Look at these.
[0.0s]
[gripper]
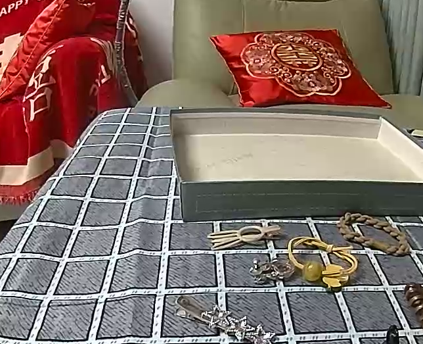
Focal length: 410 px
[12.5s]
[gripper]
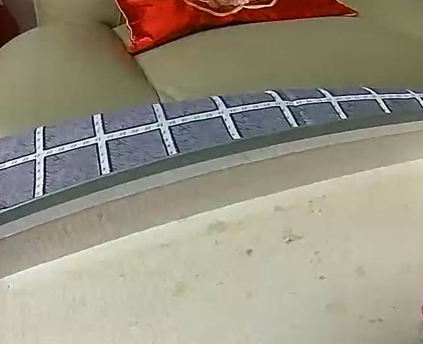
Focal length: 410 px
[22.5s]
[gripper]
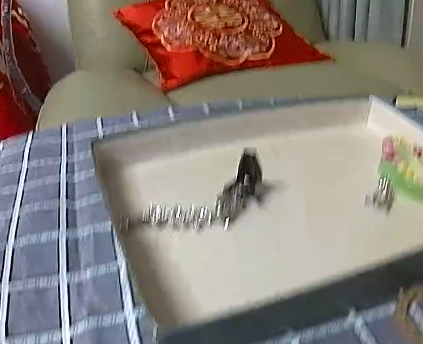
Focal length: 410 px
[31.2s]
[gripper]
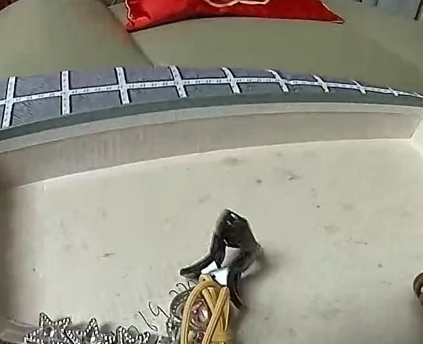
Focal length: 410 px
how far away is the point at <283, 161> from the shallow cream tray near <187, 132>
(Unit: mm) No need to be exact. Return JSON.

{"answer_mm": 55}

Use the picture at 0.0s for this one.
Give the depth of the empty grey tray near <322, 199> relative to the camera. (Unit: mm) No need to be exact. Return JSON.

{"answer_mm": 331}

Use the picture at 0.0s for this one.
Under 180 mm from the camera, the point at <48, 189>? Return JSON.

{"answer": false}

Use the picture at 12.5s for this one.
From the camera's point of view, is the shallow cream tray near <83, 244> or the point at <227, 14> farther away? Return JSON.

{"answer": "point at <227, 14>"}

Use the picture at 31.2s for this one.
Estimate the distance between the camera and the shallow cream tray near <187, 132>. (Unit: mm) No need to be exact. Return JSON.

{"answer_mm": 207}

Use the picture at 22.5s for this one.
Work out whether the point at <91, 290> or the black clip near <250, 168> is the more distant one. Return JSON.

{"answer": "black clip near <250, 168>"}

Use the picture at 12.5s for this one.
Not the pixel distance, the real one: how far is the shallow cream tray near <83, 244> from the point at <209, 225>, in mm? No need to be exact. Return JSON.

{"answer_mm": 56}

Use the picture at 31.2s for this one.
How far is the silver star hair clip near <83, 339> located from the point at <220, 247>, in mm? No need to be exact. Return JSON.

{"answer_mm": 60}

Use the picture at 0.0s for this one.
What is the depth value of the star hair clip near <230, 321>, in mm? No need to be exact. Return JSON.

{"answer_mm": 224}

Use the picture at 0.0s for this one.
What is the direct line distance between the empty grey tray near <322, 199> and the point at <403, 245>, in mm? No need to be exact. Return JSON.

{"answer_mm": 78}

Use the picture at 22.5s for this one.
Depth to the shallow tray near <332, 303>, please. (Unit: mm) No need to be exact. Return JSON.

{"answer_mm": 192}

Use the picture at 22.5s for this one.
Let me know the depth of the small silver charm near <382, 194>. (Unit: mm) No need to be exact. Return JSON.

{"answer_mm": 291}

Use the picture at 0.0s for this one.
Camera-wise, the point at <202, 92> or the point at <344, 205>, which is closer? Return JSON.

{"answer": "point at <344, 205>"}

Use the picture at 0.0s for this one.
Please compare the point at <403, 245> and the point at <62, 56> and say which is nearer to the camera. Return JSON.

{"answer": "point at <403, 245>"}

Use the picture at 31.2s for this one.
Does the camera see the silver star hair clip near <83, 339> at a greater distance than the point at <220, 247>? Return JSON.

{"answer": false}

